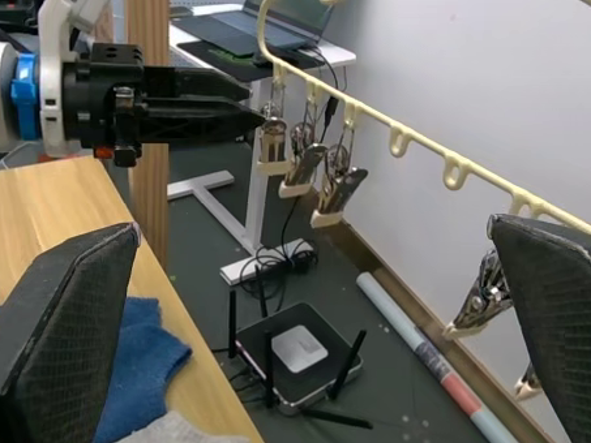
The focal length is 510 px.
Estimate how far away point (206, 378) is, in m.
0.422
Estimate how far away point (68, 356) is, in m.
0.070
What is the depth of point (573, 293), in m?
0.078
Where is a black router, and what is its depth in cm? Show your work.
Location: (299, 351)
Edge pixels: (228, 347), (361, 369)
Apparent size = sqrt((361 - 228)**2 + (369 - 347)**2) = 135 px
True size ~ 29.2 cm
Distance = focal length * true size / apparent size = 510 * 29.2 / 135 = 110.3 cm
